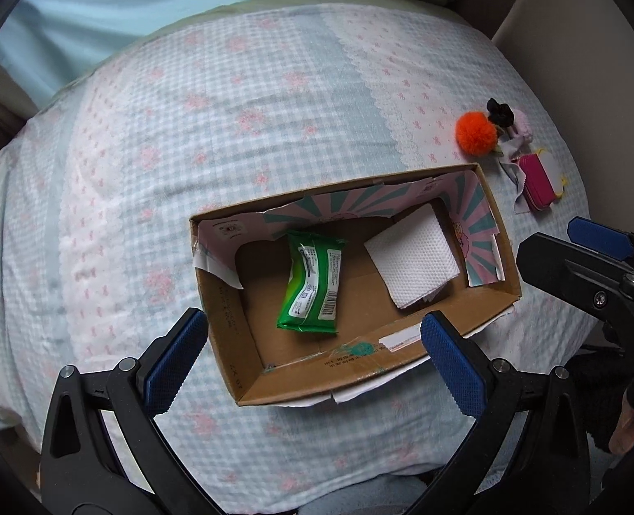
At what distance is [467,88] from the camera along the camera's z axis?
1.192 feet

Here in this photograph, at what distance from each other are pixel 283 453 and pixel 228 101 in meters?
0.519

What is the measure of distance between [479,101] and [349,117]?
0.987ft

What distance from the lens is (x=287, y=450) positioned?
0.872ft

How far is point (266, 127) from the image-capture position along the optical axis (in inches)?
12.80

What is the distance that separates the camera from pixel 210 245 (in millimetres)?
227

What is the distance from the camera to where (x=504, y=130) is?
14.04 inches

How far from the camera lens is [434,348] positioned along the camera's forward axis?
91mm

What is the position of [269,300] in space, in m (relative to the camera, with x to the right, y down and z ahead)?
(-0.056, 0.051, 0.293)

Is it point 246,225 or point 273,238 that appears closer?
point 246,225

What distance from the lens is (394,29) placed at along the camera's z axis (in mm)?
369

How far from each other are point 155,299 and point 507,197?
22.55 inches

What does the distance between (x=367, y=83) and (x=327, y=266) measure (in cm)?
31.8

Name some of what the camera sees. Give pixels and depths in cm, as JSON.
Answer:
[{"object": "green wipes pack", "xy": [311, 284], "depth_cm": 25.7}]

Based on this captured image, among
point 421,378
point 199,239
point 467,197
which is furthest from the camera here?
point 421,378

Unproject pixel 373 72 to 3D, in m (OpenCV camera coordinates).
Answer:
(0.101, -0.322, 0.350)

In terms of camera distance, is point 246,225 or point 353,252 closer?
point 246,225

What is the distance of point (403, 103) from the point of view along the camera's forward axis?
0.346 metres
